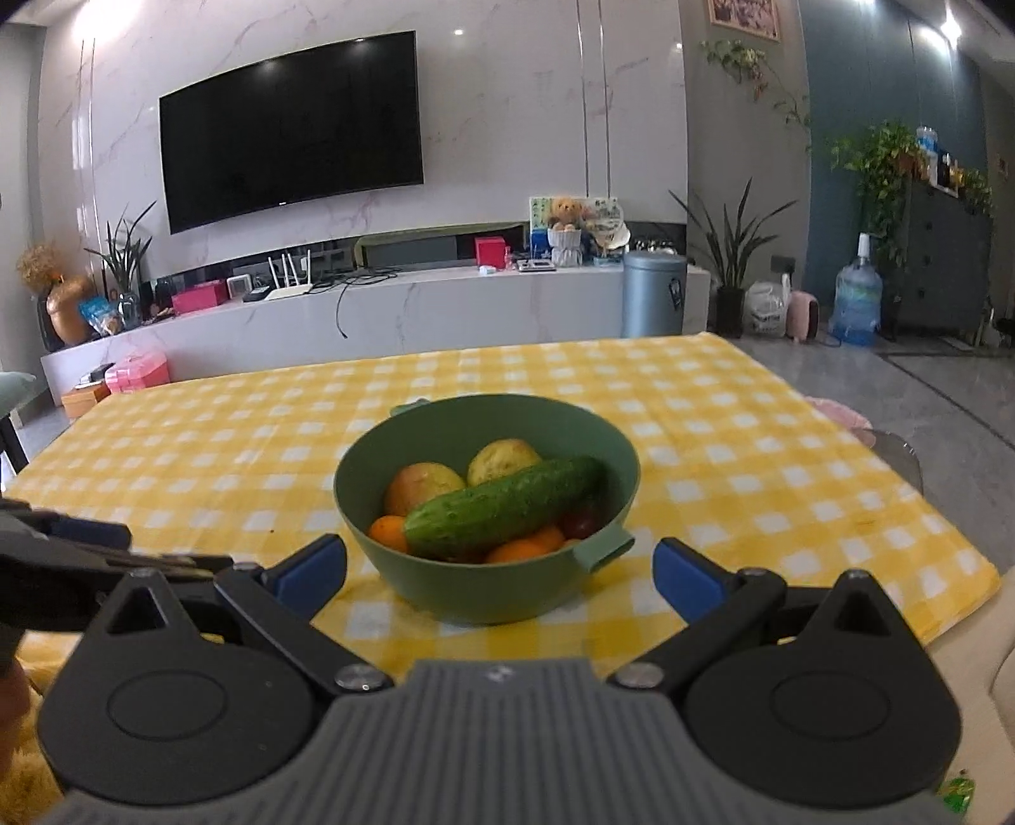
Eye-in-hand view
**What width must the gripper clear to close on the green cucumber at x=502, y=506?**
approximately 3.5 centimetres

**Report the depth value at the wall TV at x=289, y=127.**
approximately 150.8 centimetres

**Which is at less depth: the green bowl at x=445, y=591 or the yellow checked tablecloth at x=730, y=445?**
the green bowl

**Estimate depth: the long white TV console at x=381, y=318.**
approximately 179.3 centimetres

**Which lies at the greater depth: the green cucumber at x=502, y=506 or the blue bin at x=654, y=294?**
the blue bin

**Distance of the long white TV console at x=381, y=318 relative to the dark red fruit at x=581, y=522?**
approximately 164.6 centimetres

